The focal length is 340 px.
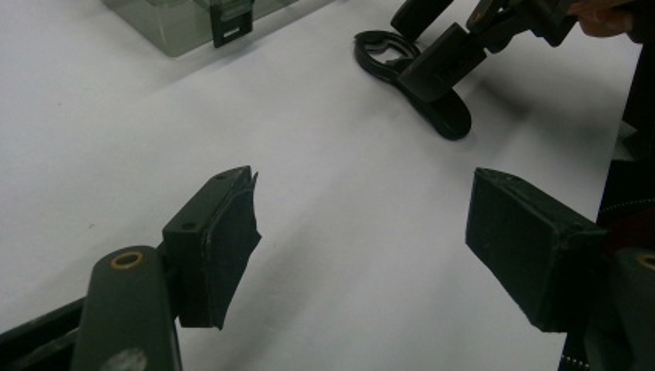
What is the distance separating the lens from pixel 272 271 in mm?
141

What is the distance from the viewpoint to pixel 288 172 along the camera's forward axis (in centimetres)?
16.7

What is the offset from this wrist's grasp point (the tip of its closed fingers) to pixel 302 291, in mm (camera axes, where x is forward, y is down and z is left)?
(28, 42, 21)

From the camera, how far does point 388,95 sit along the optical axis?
0.702 feet

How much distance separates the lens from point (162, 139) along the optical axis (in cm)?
16.2

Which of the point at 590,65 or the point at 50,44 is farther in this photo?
the point at 590,65

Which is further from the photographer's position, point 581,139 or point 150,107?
point 581,139

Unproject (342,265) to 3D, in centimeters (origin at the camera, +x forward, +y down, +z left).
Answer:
(14.9, 3.5, -0.6)

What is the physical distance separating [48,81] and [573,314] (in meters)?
0.23

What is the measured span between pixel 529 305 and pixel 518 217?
0.02 meters

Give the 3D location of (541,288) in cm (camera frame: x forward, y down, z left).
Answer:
(7.3, 2.2, -4.7)

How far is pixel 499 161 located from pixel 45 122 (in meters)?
0.24

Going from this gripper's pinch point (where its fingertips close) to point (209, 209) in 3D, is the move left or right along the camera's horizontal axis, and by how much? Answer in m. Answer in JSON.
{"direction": "left", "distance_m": 0.038}

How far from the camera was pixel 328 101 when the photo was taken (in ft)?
0.65

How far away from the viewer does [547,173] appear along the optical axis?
0.692 ft

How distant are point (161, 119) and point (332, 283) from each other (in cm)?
11.6

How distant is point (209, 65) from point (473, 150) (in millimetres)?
165

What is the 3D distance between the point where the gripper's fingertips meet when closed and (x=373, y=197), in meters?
0.06

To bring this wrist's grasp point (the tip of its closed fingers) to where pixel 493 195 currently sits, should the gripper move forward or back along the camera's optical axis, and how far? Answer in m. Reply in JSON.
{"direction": "back", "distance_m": 0.022}

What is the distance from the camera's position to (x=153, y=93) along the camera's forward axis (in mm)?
174

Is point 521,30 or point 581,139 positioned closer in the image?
point 521,30

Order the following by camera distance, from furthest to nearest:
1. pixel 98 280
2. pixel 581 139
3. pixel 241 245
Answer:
pixel 581 139
pixel 241 245
pixel 98 280

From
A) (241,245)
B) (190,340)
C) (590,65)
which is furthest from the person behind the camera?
(590,65)

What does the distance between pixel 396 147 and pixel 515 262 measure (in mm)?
118

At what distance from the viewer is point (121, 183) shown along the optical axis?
147 millimetres

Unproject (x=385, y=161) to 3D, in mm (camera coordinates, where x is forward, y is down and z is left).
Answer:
(185, -13, -32)

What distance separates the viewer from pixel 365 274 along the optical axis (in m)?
0.15
